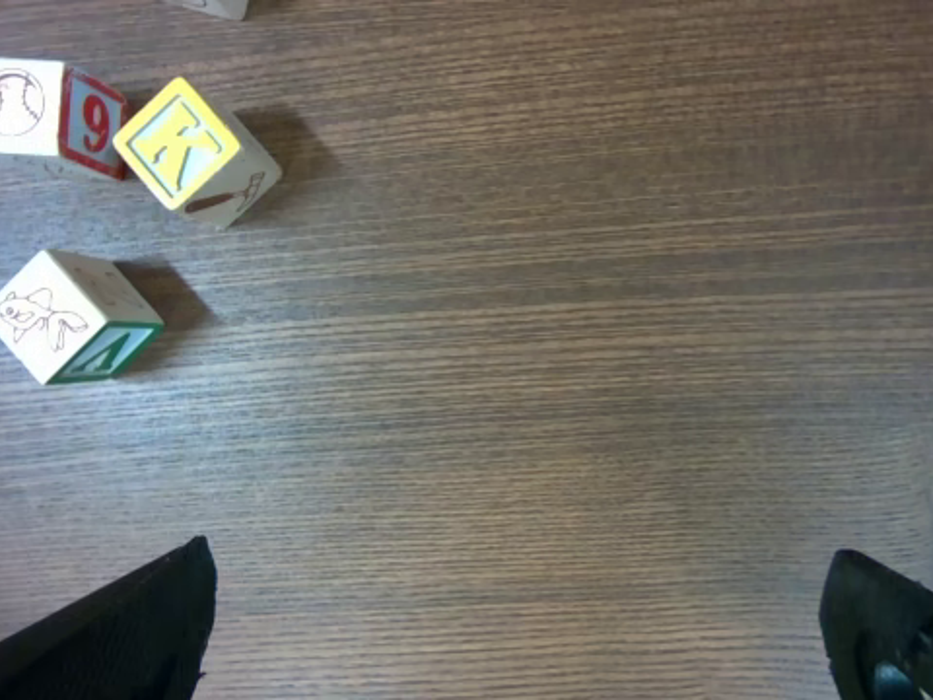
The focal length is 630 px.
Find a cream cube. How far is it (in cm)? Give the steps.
Location: (43, 113)
Opposite edges: (43, 167), (50, 60)
Span in the image = √((50 − 43)² + (167 − 60)²) = 107 px
Physical span ≈ 3.2 cm
Depth = focal length × physical span ÷ span in the image = 630 × 3.2 ÷ 107 = 18.8 cm
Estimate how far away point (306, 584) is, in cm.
21.6
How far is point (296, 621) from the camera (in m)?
0.22
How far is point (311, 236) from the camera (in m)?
0.22
